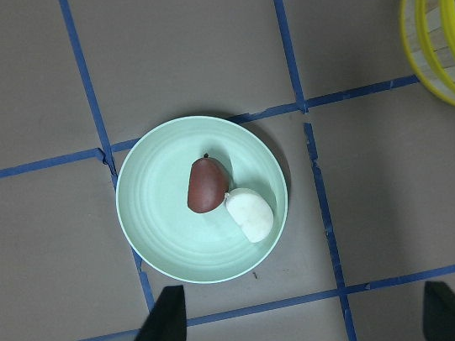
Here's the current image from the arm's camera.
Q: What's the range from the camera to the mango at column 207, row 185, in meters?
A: The mango at column 207, row 185 sits about 0.432 m away.
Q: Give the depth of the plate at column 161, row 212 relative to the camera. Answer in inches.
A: Depth: 18.9 in.
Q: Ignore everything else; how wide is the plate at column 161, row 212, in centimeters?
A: roughly 20.1 cm
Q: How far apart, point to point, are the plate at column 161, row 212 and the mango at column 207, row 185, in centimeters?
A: The distance is about 8.9 cm.
